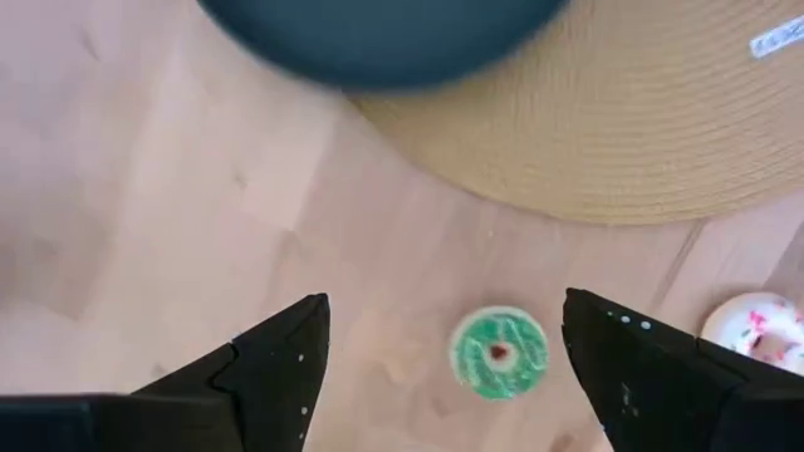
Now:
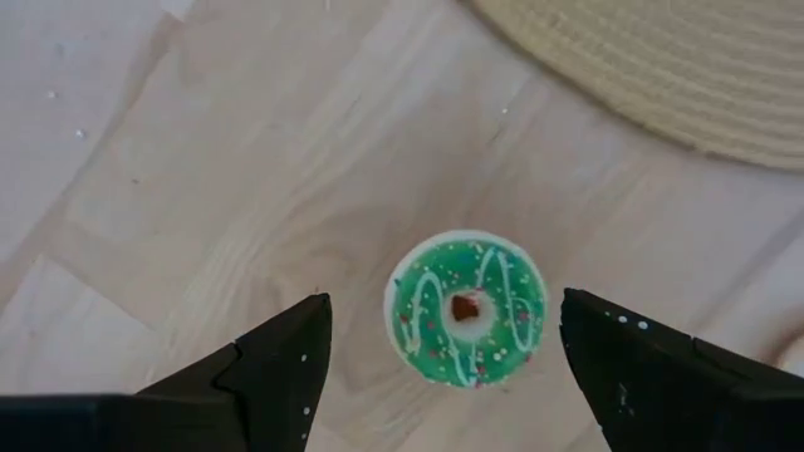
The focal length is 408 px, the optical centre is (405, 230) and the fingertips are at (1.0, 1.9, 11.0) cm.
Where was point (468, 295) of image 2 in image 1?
[498, 344]
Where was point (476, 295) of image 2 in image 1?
[503, 343]
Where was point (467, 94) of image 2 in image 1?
[465, 231]
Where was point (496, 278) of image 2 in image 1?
[510, 333]
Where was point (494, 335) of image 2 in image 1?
[519, 364]
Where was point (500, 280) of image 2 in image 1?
[513, 334]
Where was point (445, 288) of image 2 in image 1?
[483, 345]
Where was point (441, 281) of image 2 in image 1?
[480, 342]
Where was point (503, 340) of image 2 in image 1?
[525, 366]
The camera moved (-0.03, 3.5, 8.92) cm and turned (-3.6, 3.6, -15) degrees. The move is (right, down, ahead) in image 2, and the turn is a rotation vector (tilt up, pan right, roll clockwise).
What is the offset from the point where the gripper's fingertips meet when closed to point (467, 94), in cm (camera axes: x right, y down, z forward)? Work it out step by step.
Match in image 1: (465, 231)
Lens distortion: small
Corrected for the turn = (465, 231) rotated by (3.6, -3.6, 15) degrees = (440, 218)
Shift in y = 218 − 94 = 124 px
Pixels from centre = 218 − 230 = -12 px
Depth = (focal length × move down − pixels from centre × move ahead) ÷ shift = (408 × 3.5 − (-12) × 8.92) ÷ 124 = (1428 − (-107.04)) ÷ 124 = 1535.04 ÷ 124 = 12.4 cm
Right of the camera = (x − centre x) × depth ÷ focal length = (467 − 405) × 12.4 ÷ 408 = 1.9 cm
Down from the camera = (y − centre y) × depth ÷ focal length = (94 − 230) × 12.4 ÷ 408 = -4.1 cm
From the fingertips = (right, down, depth) − fingertips = (1.9, -4.1, 12.4) − (1.0, 1.9, 11.0) = (0.9, -6.0, 1.4) cm
Is that point where the fingertips would close? no
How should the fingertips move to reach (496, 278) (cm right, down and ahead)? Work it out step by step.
Match in image 1: (510, 333)
Lens distortion: small
Corrected for the turn = (510, 333) rotated by (3.6, -3.6, 15) degrees = (456, 325)
Shift in y = 325 − 278 = 47 px
Pixels from centre = 325 − 230 = 95 px
Depth = (focal length × move down − pixels from centre × move ahead) ÷ shift = (408 × 3.5 − 95 × 8.92) ÷ 47 = (1428 − 847.4) ÷ 47 = 580.6 ÷ 47 = 12.4 cm
Right of the camera = (x − centre x) × depth ÷ focal length = (496 − 405) × 12.4 ÷ 408 = 2.8 cm
Down from the camera = (y − centre y) × depth ÷ focal length = (278 − 230) × 12.4 ÷ 408 = 1.5 cm
From the fingertips = (right, down, depth) − fingertips = (2.8, 1.5, 12.4) − (1.0, 1.9, 11.0) = (1.8, -0.4, 1.4) cm
Is that point where the fingertips would close? no
